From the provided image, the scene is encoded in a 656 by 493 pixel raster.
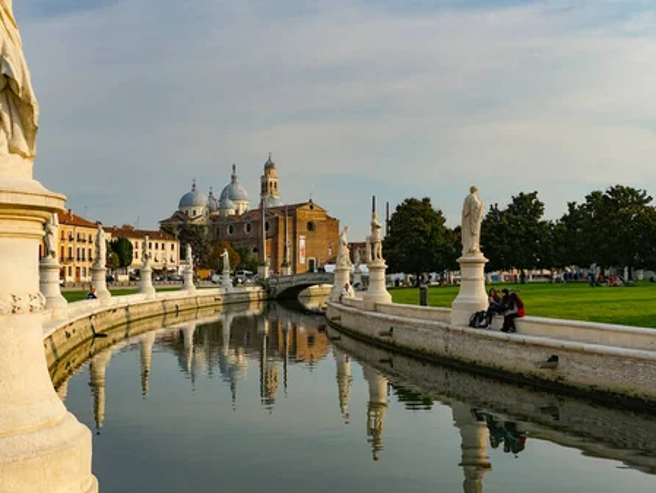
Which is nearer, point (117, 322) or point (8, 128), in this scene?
point (8, 128)

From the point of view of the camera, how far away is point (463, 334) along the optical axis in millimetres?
18361

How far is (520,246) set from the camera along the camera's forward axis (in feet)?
216

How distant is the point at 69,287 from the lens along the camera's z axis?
218 feet

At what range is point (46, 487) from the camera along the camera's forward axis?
451 cm

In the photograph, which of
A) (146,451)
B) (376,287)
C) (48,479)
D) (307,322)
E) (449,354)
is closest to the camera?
(48,479)

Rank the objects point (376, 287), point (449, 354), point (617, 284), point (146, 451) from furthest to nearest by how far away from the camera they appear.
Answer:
point (617, 284)
point (376, 287)
point (449, 354)
point (146, 451)

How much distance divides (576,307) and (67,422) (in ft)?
72.6

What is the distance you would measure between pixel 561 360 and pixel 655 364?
2398mm

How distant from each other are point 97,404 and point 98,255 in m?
18.9

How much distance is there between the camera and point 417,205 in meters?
67.5

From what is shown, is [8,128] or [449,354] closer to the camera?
[8,128]

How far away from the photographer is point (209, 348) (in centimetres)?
2556

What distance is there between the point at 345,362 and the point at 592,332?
873cm

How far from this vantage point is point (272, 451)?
1078 centimetres

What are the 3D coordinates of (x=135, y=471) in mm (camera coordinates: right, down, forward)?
(-2497, 2915, 9520)

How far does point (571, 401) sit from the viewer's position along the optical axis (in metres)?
13.9

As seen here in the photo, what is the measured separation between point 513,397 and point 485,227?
5305 centimetres

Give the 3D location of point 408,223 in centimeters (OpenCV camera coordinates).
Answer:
(708, -206, 6582)

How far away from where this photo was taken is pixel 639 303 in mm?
26121

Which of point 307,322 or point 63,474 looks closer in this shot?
point 63,474

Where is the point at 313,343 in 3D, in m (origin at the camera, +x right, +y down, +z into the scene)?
(-0.55, 3.64, 28.03)

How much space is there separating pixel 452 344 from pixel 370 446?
26.6ft
